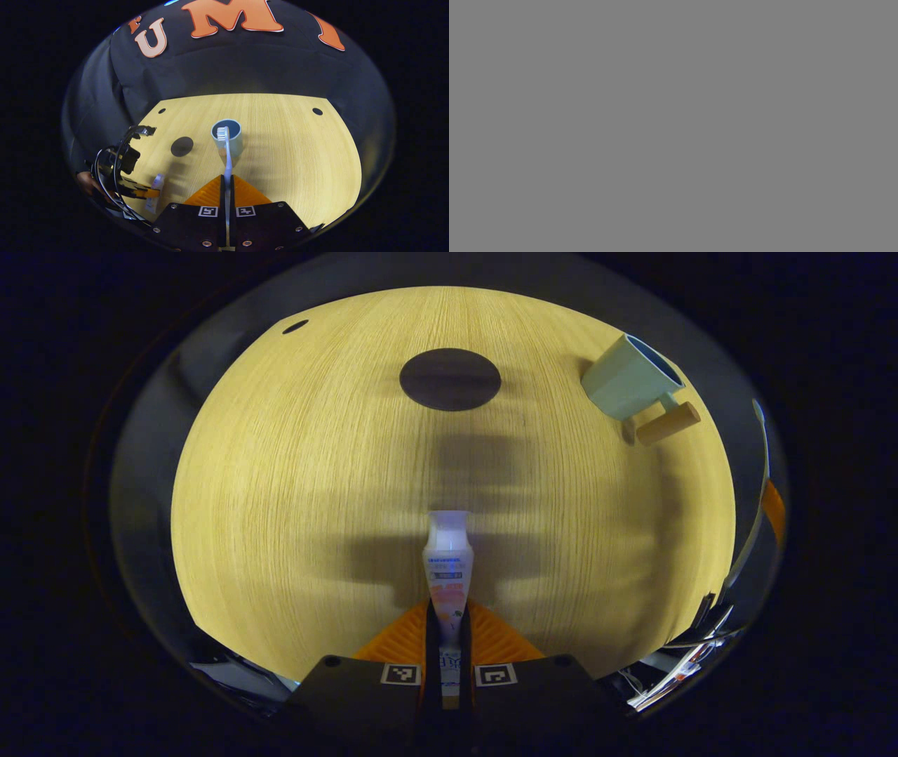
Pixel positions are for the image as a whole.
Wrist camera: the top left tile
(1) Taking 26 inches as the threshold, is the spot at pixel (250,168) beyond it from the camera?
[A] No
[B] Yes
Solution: A
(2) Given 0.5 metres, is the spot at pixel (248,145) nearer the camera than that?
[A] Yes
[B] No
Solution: A
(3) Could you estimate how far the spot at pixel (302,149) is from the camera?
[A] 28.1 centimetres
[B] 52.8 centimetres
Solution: A
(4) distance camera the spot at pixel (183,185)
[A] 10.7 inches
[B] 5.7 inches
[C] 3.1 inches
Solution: A
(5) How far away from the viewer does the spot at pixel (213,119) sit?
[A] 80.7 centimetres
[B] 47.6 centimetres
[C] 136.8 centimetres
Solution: B
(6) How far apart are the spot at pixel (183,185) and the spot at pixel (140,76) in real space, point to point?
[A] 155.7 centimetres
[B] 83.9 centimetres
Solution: B
